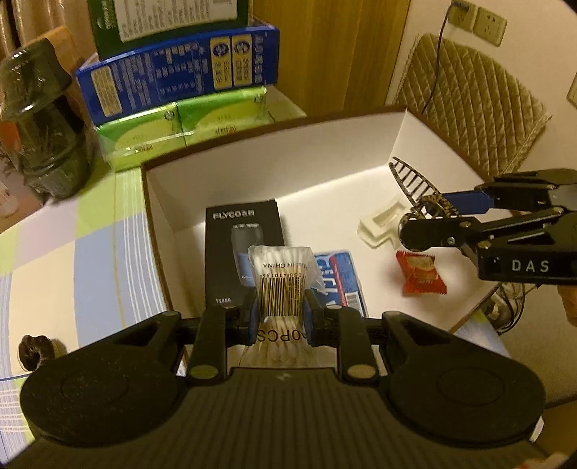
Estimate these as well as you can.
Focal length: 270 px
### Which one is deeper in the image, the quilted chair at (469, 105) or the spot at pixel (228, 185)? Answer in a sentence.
The quilted chair at (469, 105) is further.

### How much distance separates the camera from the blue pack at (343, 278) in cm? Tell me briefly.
Roughly 25.9 centimetres from the viewpoint.

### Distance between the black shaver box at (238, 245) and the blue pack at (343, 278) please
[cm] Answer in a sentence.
I get 10.7 centimetres.

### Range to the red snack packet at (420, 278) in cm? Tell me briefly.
Close to 25.8 centimetres.

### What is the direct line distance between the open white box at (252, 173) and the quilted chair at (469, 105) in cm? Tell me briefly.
Around 60.0 centimetres.

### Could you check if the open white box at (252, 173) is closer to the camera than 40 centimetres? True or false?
true

